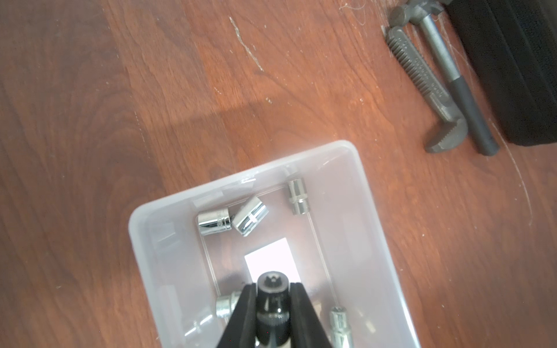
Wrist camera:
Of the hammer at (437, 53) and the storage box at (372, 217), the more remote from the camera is the hammer.
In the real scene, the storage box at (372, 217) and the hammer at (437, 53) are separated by 0.211 m, point to point.
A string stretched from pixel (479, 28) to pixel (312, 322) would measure 0.300 m.
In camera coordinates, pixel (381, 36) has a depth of 0.203 m.
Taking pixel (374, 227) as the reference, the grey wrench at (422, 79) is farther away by 0.097 m.
